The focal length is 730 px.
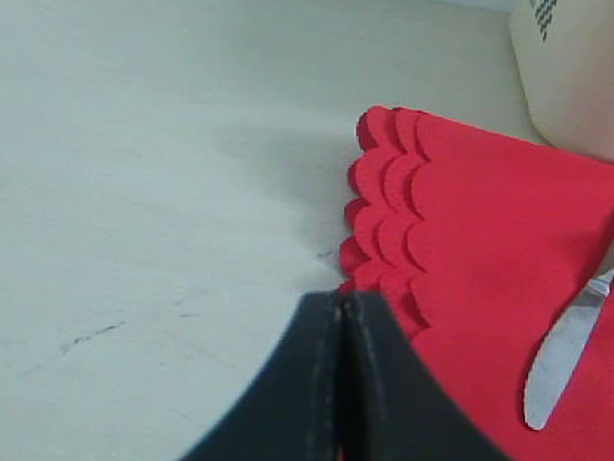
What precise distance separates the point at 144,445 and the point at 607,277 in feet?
0.81

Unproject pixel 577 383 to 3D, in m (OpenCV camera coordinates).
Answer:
(0.125, 0.070, 0.343)

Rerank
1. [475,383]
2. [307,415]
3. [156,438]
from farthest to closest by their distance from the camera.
[475,383] > [156,438] > [307,415]

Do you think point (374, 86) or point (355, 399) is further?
point (374, 86)

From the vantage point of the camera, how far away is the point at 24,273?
360 millimetres

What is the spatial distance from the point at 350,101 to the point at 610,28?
0.18 m

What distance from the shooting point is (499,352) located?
350mm

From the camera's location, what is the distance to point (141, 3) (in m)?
0.58

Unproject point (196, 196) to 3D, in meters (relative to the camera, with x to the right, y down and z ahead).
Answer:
(-0.062, -0.019, 0.414)

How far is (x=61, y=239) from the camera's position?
14.89 inches

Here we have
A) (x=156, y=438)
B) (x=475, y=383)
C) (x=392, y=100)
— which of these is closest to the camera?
(x=156, y=438)

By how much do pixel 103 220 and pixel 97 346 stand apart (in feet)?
0.27

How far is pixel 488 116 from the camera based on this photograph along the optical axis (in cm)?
51.2

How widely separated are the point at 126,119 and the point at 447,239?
0.21 meters

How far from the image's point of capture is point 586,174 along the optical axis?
1.474 feet

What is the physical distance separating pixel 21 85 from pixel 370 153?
0.757 ft

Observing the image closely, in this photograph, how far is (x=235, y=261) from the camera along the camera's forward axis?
1.247ft

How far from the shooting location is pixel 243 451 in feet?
0.25

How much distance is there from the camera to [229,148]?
45.0 cm

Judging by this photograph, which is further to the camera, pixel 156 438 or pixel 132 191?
pixel 132 191

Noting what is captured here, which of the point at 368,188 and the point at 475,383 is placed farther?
the point at 368,188

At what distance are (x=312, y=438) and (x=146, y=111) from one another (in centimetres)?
41.7

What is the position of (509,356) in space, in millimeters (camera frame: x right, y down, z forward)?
(95, 59, 349)
